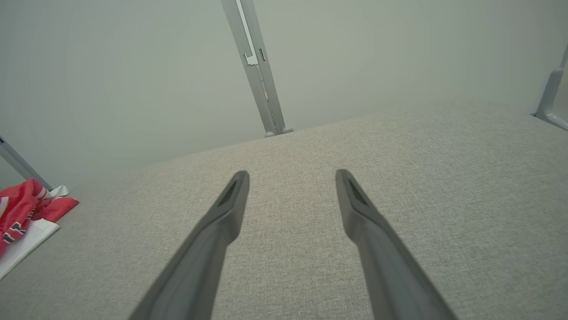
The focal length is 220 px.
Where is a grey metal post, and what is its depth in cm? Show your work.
Location: (257, 80)
Opposite edges: (244, 70), (269, 61)
Apparent size = sqrt((269 - 244)^2 + (70 - 61)^2) = 27 px
True size: about 8.0 cm
Distance from the camera = focal length * true size / apparent size = 220 * 8.0 / 27 = 65.2 cm
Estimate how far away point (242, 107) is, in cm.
73.2
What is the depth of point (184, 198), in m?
0.336
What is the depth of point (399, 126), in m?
0.372
